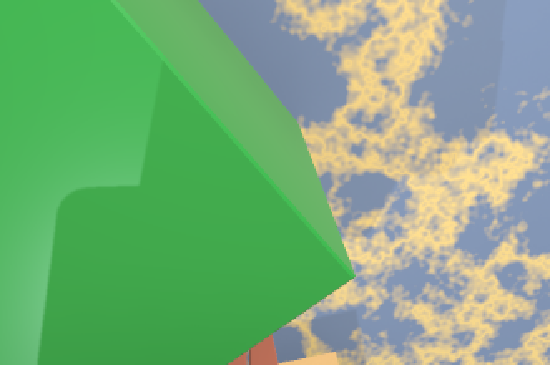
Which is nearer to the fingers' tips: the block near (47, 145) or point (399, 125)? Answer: point (399, 125)
